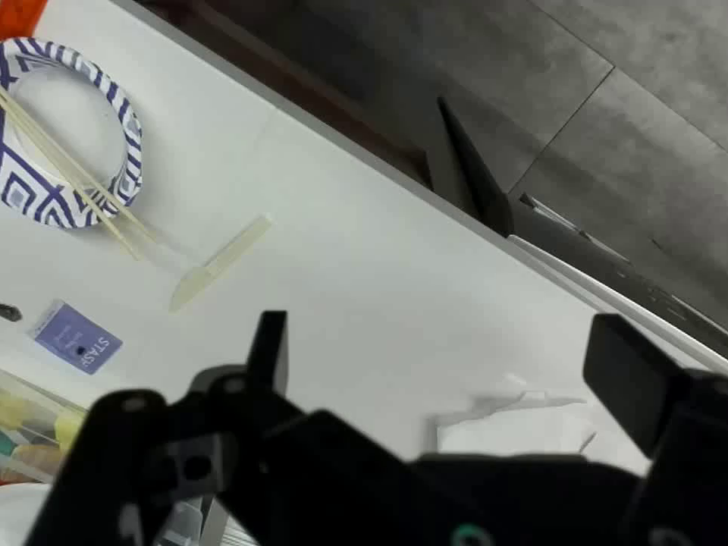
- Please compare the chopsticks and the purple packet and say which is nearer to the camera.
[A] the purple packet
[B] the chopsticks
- B
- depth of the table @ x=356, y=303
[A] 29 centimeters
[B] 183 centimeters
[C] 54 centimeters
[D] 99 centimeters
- C
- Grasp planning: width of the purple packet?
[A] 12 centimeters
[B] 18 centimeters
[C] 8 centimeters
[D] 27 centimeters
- C
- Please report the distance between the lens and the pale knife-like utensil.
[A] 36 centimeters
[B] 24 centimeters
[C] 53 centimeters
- C
